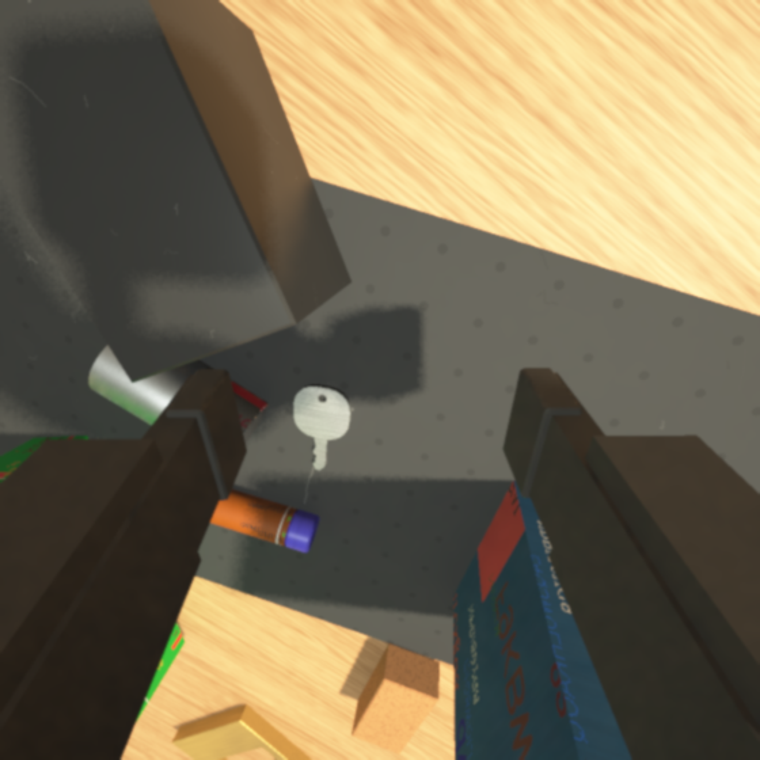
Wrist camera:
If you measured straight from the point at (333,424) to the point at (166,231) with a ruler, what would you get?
10.5 cm.
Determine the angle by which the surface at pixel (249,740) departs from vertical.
89°.
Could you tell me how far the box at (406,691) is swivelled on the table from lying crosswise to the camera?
72°.
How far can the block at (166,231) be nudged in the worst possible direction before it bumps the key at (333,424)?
3.5 cm.
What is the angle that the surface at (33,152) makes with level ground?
0°.
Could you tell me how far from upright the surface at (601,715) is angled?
0°.
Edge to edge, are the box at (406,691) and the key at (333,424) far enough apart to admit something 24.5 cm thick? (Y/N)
N.
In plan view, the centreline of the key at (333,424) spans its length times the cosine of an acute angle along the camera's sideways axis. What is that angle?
83°.
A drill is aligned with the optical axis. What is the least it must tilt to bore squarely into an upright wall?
65°.
